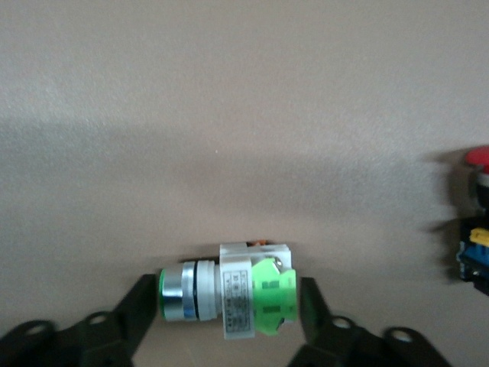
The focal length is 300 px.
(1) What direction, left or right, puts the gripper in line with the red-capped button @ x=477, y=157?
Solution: Going by the photo, right.
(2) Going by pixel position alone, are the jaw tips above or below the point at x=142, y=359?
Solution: In the picture, the jaw tips are above the point at x=142, y=359.
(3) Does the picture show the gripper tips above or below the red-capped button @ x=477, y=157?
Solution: In the picture, the gripper tips are below the red-capped button @ x=477, y=157.
